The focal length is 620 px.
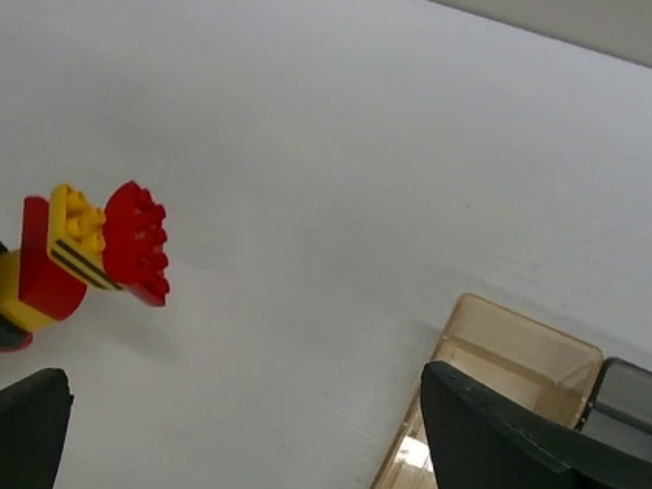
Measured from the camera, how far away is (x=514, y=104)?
477mm

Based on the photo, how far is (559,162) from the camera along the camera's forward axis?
0.455 meters

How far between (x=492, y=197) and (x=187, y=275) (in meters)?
0.222

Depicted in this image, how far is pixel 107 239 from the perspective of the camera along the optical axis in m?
0.306

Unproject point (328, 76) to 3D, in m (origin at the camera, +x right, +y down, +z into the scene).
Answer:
(0.000, -0.131, 0.497)

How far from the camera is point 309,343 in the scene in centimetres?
40.7

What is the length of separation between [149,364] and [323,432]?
0.127 m

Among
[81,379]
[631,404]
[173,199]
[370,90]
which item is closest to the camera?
[631,404]

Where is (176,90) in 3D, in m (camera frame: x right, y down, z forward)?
(-0.122, -0.124, 0.500)

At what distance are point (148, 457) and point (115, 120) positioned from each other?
0.269 m

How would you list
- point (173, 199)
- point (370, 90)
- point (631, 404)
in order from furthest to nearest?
point (370, 90), point (173, 199), point (631, 404)

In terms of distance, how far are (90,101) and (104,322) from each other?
195mm

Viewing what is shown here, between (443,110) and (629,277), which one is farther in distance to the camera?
(443,110)

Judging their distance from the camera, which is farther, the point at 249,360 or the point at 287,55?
the point at 287,55

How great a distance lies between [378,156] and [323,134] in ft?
0.148

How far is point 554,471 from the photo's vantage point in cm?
8.3

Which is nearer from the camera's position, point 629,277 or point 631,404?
point 631,404

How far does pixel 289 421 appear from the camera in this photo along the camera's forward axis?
0.386 m

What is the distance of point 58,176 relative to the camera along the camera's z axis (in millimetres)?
473

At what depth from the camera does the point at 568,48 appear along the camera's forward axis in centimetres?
49.6

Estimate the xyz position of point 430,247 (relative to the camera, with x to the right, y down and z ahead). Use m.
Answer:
(0.071, 0.003, 0.433)

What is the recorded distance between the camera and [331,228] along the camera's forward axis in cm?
44.2
